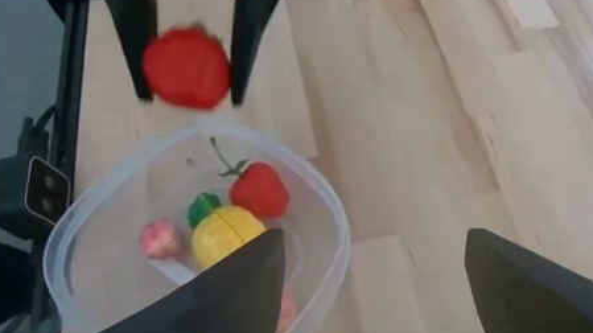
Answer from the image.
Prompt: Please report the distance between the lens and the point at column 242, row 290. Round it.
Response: 7 cm

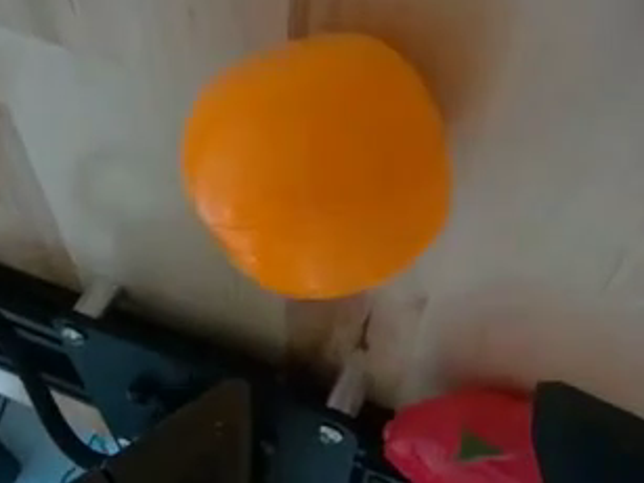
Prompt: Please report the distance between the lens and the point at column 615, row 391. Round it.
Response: 20 cm

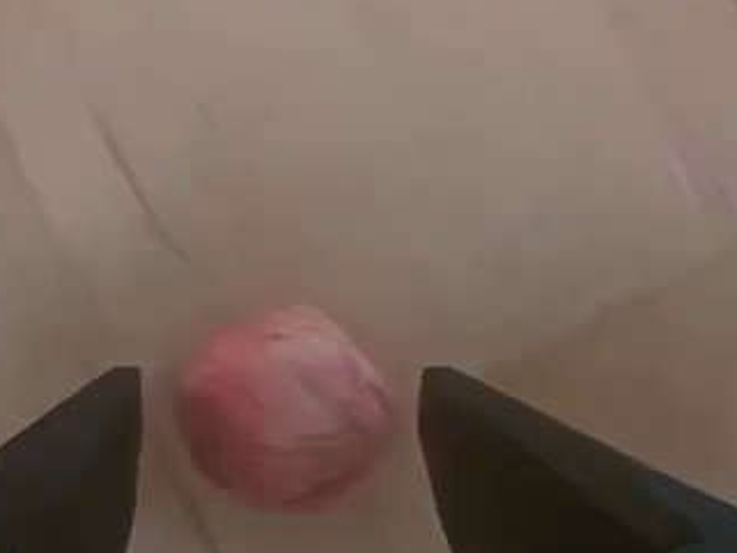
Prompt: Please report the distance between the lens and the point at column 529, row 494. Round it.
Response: 8 cm

